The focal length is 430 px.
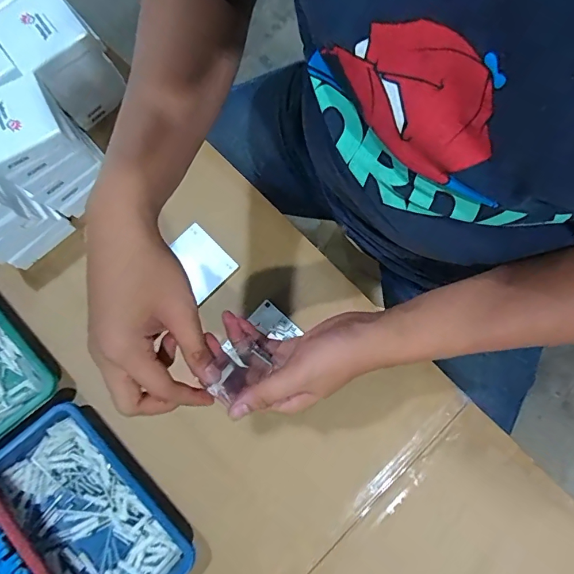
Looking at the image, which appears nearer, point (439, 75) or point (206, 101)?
point (439, 75)

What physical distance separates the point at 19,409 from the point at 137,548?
0.698 feet

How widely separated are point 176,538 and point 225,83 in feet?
1.599

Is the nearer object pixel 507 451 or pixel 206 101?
pixel 206 101

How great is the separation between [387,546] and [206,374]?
0.337 metres

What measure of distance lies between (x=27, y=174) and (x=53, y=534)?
1.313 feet

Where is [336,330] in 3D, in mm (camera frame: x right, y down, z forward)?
(41, 35, 349)

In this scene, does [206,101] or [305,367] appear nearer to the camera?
[305,367]

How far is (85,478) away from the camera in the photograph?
510mm

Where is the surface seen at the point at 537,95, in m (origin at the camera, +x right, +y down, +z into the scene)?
(0.124, -0.095, 0.209)

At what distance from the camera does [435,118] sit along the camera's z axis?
26.4cm

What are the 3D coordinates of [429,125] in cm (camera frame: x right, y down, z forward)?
(9.0, -10.3, 26.9)

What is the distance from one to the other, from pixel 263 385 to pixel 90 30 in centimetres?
44.9

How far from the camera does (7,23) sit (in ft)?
1.567

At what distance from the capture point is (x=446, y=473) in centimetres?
51.3

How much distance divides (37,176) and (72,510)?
38.2 cm

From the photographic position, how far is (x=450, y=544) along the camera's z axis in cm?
50.7

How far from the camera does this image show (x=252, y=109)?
0.590 meters

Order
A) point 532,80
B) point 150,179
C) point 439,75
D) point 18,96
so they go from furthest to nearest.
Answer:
point 18,96 > point 150,179 > point 439,75 > point 532,80

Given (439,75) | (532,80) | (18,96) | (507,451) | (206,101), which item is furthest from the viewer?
(507,451)

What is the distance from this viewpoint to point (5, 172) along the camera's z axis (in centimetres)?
46.3

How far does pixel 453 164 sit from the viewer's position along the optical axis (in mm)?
277

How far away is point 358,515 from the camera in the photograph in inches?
20.23
